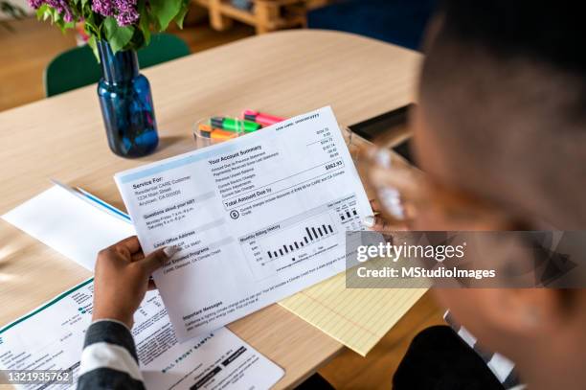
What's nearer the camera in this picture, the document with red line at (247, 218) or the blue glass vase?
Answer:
document with red line
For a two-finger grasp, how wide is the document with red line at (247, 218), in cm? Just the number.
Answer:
19.2
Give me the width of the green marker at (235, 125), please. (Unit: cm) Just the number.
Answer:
1.8
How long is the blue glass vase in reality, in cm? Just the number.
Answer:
16.0
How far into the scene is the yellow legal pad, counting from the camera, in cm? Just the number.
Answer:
96.5
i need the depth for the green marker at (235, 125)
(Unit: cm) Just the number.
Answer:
119.5
